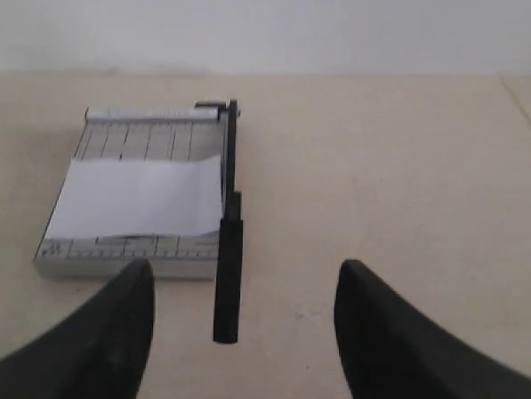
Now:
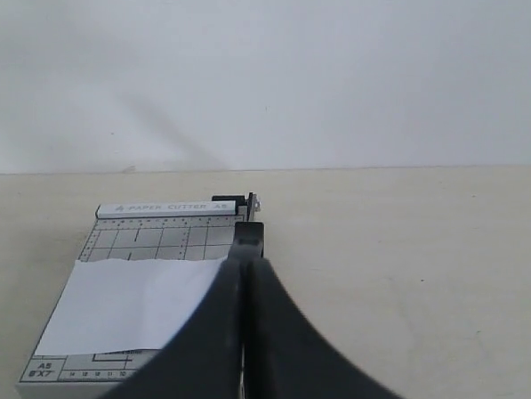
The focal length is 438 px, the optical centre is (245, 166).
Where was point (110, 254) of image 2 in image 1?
[103, 154]
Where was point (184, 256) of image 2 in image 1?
[171, 158]
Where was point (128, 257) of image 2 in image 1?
[120, 157]
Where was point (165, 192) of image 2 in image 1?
[150, 95]
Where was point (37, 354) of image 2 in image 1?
[47, 237]
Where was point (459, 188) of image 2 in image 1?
[423, 97]
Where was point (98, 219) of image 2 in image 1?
[87, 121]
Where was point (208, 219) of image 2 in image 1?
[192, 125]
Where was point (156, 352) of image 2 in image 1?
[151, 237]
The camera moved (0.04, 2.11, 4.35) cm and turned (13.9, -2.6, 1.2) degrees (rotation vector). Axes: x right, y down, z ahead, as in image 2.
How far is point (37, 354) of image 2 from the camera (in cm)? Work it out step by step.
Match in image 1: (47, 237)
Lens distortion: small
With the camera's turn undone = (47, 237) rotated by (-13.9, 2.6, -1.2) degrees = (60, 355)
Shift in x = 60 - 37 = 23 px
Pixels from centre = 60 - 245 = -185 px
Depth = (focal length · move right - pixels from centre · move ahead) / shift = (438 · 0.04 - (-185) · 4.35) / 23 = (17.52 - (-804.75)) / 23 = 822.27 / 23 = 35.8 cm
